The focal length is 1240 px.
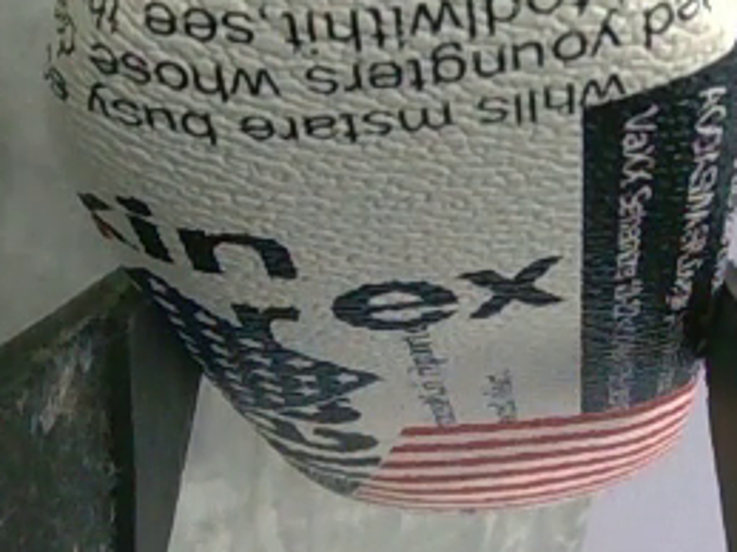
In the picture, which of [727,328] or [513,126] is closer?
[513,126]

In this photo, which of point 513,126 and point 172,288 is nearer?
point 513,126

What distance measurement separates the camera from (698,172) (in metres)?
0.102

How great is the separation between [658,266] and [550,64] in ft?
0.097

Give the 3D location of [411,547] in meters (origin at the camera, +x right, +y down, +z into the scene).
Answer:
(0.014, 0.079, 0.376)

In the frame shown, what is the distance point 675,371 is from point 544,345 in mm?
22

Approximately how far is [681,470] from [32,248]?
0.516 m

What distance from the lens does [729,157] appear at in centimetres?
10.4

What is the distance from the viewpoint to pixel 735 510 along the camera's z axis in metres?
0.131

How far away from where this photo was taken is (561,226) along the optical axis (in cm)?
10.4

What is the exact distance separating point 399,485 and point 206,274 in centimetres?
5.0

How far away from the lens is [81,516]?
4.32 inches

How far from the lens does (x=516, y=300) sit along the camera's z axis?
4.45 inches

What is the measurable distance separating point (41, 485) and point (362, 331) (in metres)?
0.032

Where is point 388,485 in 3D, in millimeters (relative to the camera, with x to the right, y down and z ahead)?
(3, 25, 153)

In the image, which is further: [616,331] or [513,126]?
[616,331]

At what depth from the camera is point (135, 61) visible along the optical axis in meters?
0.096

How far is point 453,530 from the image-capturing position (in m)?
0.417

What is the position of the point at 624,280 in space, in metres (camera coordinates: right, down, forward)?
(0.024, 0.000, 0.113)

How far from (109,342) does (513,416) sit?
0.043 meters

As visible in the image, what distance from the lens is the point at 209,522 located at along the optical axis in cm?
24.9
